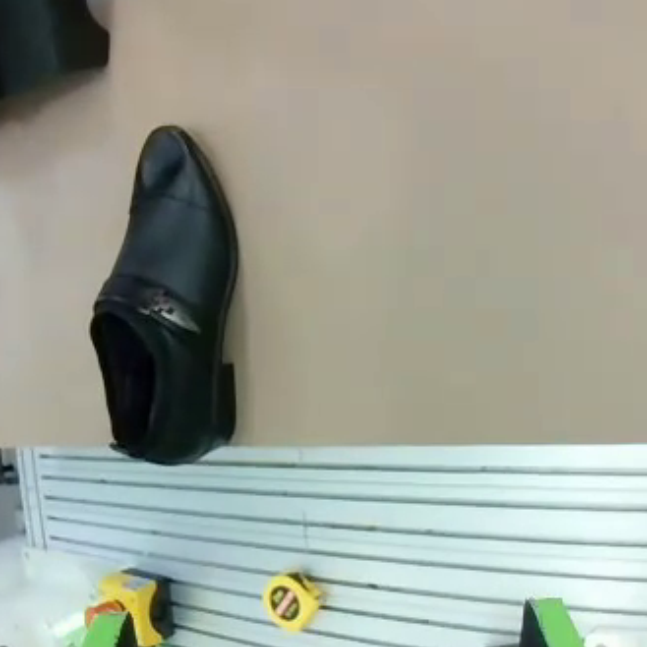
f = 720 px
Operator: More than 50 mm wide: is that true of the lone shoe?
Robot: yes
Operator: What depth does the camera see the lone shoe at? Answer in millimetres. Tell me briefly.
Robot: 523 mm, roughly.
